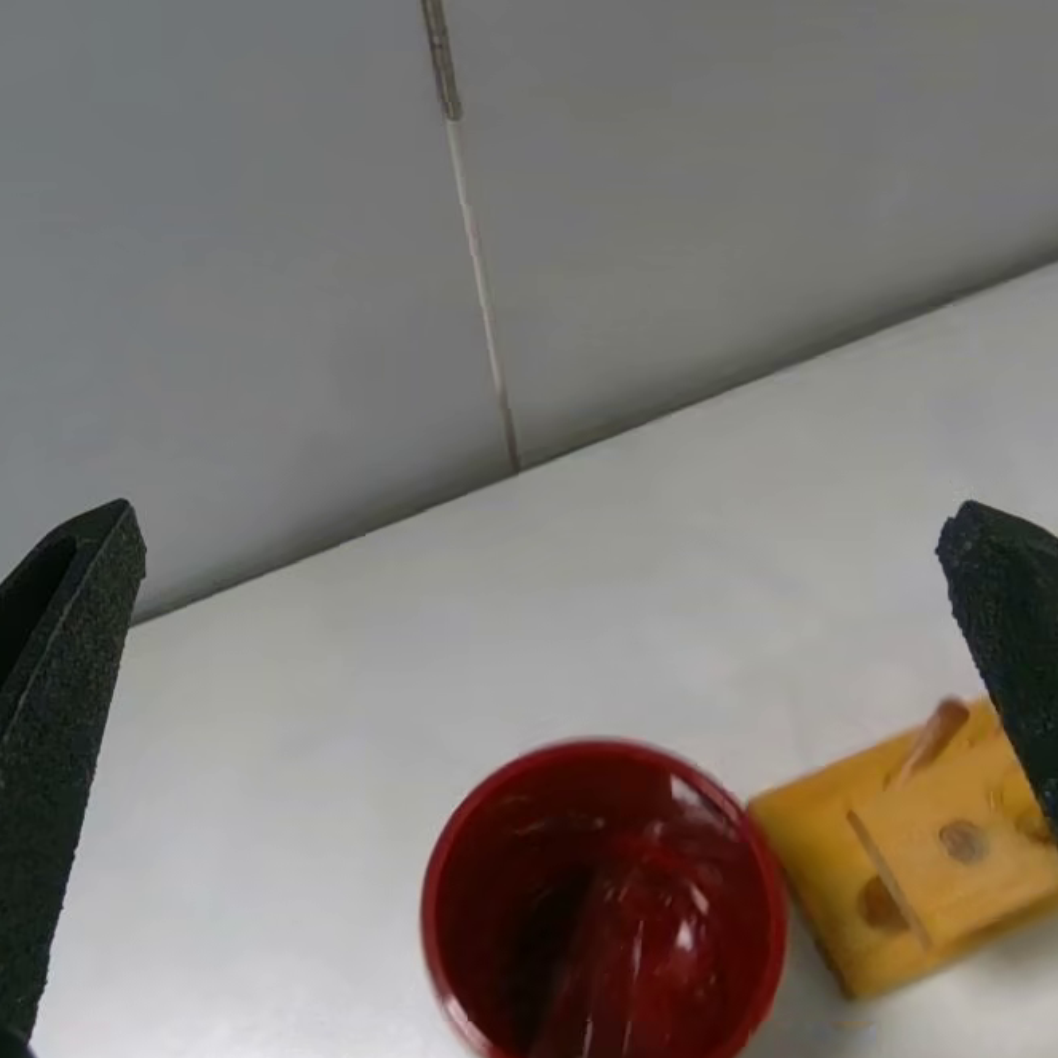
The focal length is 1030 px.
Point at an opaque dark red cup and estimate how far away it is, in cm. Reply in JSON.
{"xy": [607, 919], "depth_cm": 30.6}
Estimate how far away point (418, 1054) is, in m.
0.314
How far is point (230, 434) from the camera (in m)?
0.352
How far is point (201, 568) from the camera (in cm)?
40.3
